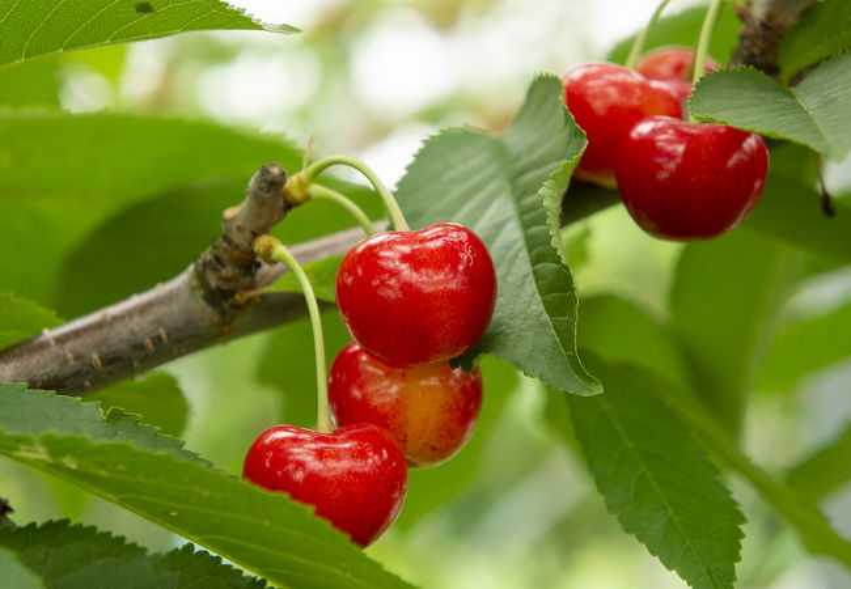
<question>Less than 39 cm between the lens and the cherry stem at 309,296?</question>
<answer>yes</answer>
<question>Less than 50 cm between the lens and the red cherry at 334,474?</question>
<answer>yes</answer>
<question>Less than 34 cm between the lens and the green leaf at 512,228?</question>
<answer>yes</answer>
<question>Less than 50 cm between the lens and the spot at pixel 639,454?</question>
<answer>yes</answer>
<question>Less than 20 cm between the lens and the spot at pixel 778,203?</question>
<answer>no</answer>
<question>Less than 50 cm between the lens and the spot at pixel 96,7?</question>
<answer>yes</answer>
